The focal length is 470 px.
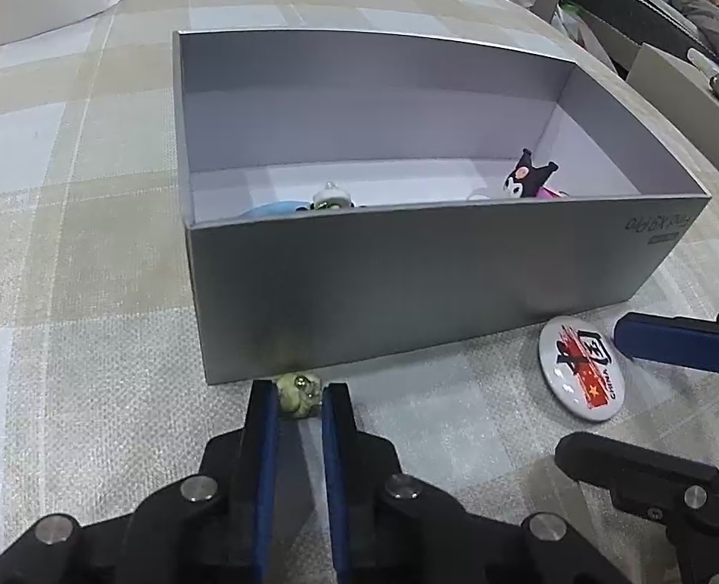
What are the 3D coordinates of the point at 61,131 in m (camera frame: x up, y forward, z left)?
(0.079, 0.184, 0.142)

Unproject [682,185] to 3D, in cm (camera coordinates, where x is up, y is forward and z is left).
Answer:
(4.1, 15.1, -13.1)

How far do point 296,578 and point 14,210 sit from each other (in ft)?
0.55

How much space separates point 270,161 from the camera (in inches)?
7.25

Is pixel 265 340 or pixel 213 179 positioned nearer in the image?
pixel 265 340

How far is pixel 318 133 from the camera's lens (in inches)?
7.15

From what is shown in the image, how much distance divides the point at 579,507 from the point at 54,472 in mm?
154

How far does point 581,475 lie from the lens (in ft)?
0.41

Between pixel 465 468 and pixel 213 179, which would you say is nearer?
pixel 465 468

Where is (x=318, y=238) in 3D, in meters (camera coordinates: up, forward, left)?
(0.010, 0.091, 0.008)

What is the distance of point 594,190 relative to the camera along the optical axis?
19.8cm

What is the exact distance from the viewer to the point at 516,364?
0.15 m

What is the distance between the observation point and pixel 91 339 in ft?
0.41

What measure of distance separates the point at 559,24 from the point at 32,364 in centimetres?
168.5

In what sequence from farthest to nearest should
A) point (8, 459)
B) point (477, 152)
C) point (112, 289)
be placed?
1. point (477, 152)
2. point (112, 289)
3. point (8, 459)

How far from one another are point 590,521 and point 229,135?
0.19m

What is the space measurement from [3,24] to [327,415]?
361 millimetres

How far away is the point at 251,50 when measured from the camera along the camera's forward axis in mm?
143

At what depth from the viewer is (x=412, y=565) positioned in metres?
0.07

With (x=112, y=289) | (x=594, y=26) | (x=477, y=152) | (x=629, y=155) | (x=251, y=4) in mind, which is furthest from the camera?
(x=594, y=26)

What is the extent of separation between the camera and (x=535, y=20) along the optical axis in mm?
472

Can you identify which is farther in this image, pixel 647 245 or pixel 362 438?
pixel 647 245

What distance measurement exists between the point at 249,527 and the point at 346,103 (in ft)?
0.51
